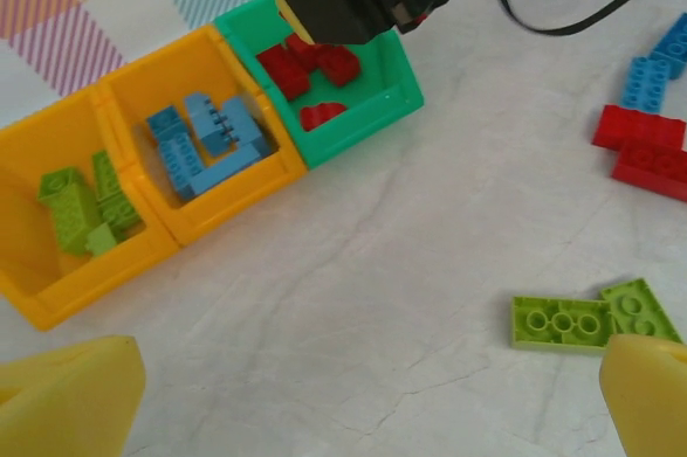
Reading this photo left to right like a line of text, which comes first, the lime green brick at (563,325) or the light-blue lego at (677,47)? The lime green brick
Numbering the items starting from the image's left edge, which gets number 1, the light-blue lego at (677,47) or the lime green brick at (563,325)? The lime green brick
